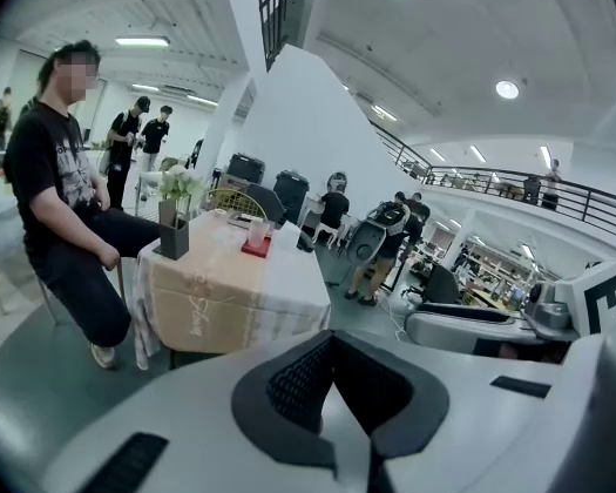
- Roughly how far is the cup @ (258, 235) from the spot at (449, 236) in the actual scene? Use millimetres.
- 5292 mm.
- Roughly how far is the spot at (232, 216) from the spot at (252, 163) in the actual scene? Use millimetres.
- 2196 mm.
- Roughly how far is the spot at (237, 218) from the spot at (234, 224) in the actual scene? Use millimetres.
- 35 mm.
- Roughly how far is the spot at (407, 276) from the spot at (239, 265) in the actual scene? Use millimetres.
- 3717 mm.
